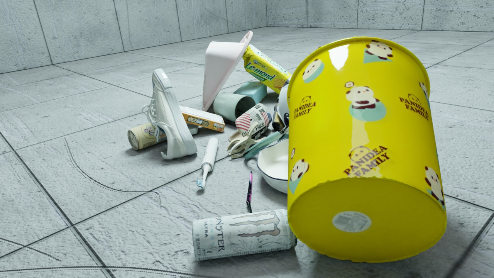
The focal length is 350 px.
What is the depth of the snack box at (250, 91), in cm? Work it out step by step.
Edge pixels: (233, 93), (266, 86)
Actual size ≈ 11.6 cm
Apparent size = √((266 − 233)² + (93 − 86)²) = 34 px
Distance = focal length × actual size ÷ apparent size = 350 × 11.6 ÷ 34 = 119.4 cm
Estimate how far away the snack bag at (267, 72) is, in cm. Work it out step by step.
Edge pixels: (243, 53), (284, 84)
Actual size ≈ 17.5 cm
Apparent size = √((284 − 243)² + (84 − 53)²) = 51 px
Distance = focal length × actual size ÷ apparent size = 350 × 17.5 ÷ 51 = 120.1 cm
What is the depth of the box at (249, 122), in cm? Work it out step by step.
Edge pixels: (239, 134), (270, 113)
Actual size ≈ 9.5 cm
Apparent size = √((270 − 239)² + (134 − 113)²) = 37 px
Distance = focal length × actual size ÷ apparent size = 350 × 9.5 ÷ 37 = 89.9 cm
